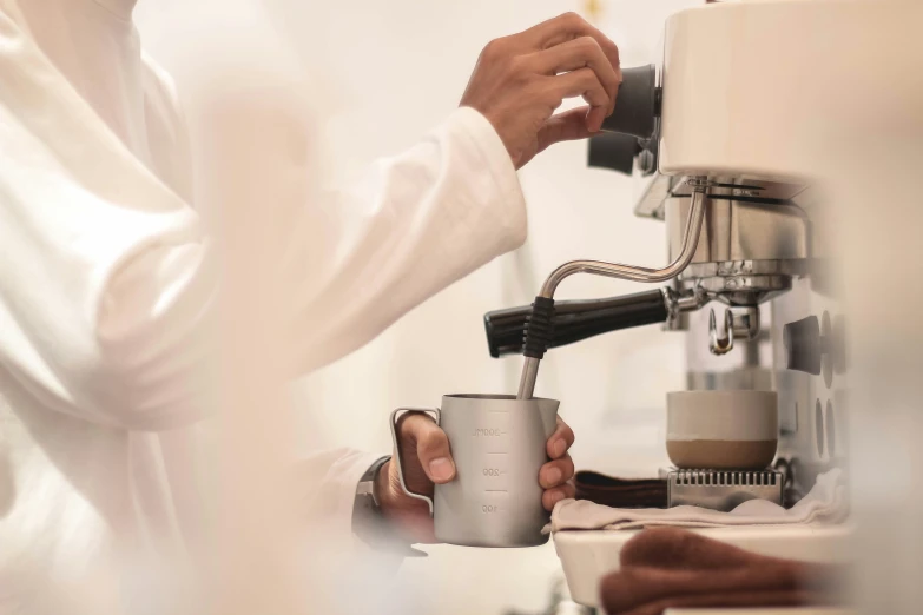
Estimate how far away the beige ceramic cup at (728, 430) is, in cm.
169.6
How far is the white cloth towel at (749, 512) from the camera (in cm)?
154.1
